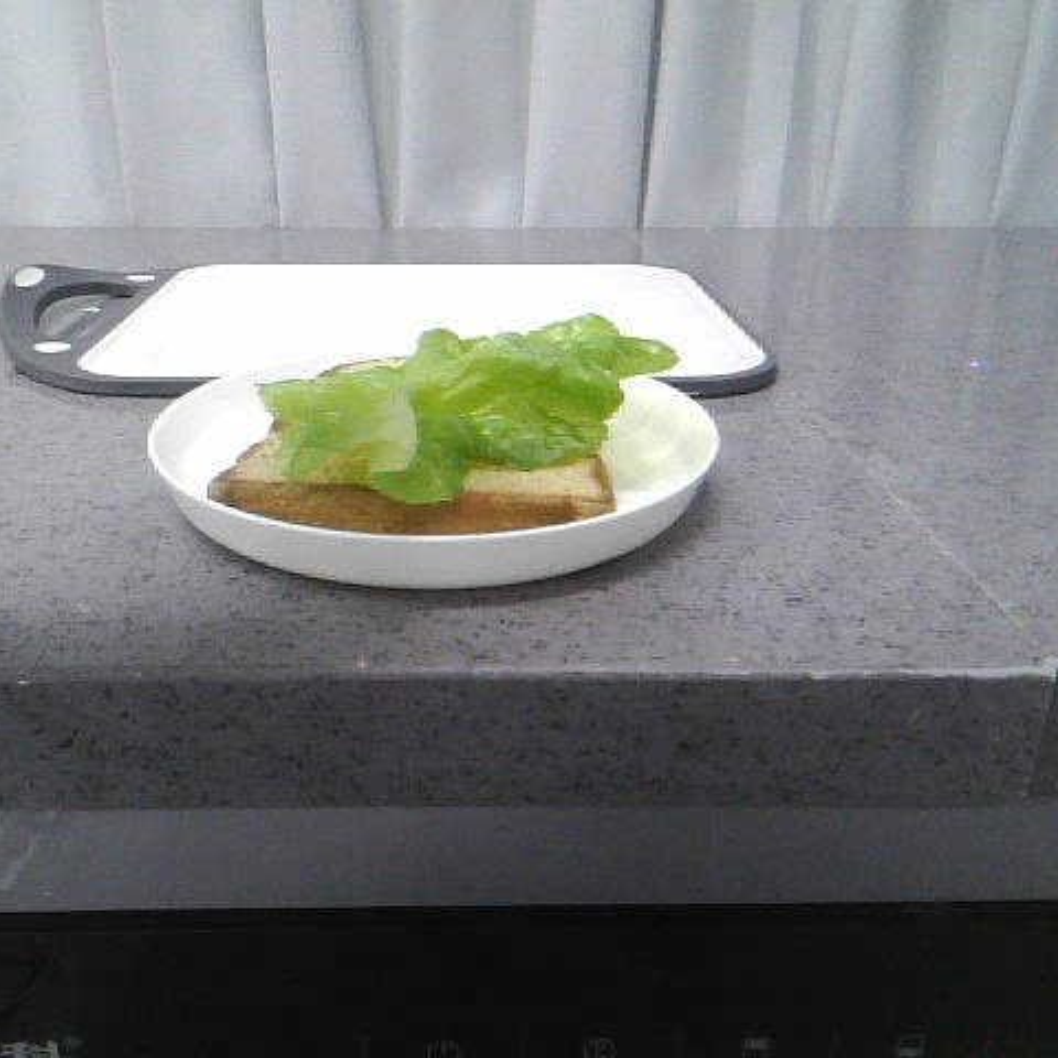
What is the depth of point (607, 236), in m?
0.84
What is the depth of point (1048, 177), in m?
0.83
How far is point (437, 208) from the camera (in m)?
0.84
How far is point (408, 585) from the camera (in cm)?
28.4
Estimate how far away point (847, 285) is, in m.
0.86
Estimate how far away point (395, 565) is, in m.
0.28
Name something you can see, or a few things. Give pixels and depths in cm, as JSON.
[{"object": "white curtain", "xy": [397, 113], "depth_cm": 83.2}]
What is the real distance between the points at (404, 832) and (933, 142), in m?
0.79
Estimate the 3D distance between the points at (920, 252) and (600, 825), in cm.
73.5
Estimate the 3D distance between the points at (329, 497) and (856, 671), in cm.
14.6
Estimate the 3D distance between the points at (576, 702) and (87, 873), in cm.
15.0
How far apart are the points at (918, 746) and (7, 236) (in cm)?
80.0
